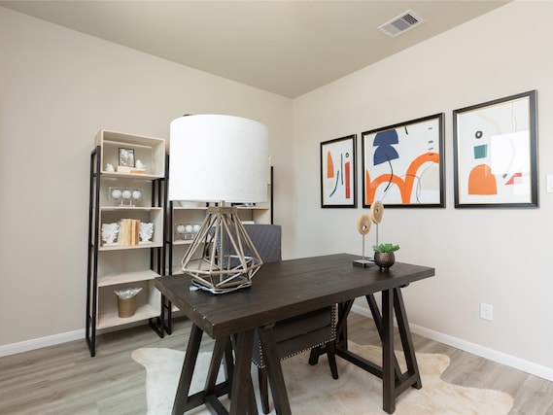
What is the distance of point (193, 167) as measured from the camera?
1114mm

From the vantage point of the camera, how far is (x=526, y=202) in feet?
6.64

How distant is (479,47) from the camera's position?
227cm

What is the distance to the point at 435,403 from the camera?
166 centimetres

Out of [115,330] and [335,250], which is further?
[335,250]

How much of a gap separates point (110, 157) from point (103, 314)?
1.36 m

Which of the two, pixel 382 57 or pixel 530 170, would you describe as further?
pixel 382 57

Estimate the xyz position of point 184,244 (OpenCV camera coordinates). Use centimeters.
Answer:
(-92, 37, 293)

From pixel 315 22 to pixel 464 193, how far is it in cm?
181

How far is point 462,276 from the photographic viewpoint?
7.75 feet

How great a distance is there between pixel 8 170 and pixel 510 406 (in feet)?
12.0

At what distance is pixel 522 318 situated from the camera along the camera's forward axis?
2.05 metres

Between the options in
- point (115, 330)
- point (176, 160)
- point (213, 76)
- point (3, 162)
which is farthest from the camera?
point (213, 76)

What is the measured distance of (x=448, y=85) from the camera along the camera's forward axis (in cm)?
245

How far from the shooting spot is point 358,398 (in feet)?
5.61

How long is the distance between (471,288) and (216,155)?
7.49ft

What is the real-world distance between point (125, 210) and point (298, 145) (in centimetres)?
227

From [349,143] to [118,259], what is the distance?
102 inches

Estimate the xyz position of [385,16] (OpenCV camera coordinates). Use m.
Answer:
(0.84, -1.48, 2.28)

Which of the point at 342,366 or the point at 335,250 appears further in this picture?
the point at 335,250

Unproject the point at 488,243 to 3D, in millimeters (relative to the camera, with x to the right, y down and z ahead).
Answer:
(1599, 271, 2223)

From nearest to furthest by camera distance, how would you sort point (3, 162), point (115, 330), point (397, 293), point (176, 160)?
1. point (176, 160)
2. point (397, 293)
3. point (3, 162)
4. point (115, 330)

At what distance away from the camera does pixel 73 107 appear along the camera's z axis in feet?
8.06
